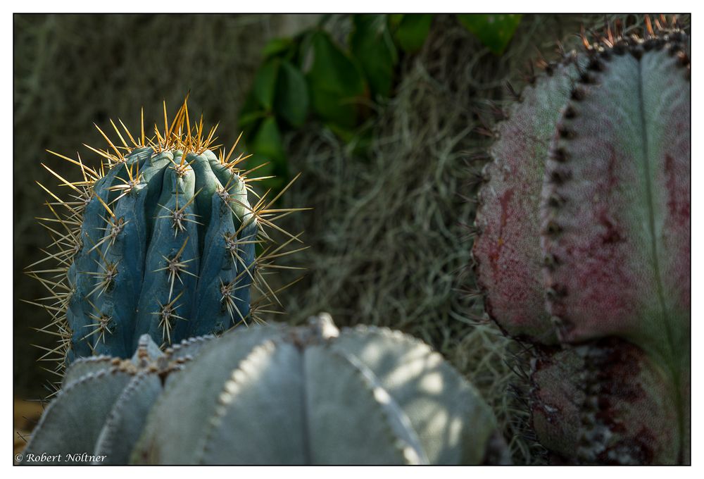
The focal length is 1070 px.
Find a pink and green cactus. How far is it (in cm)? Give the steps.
Location: (600, 244)
Edge pixels: (596, 44), (603, 459)
Size in the image = sqrt((603 - 596)^2 + (459 - 44)^2) = 415 px
Physical size ≈ 20.0 cm
Distance from the camera = focal length * physical size / size in the image = 1070 * 20.0 / 415 = 51.6 cm
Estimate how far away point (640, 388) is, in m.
0.502
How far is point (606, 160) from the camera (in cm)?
51.5
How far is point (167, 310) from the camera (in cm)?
58.7
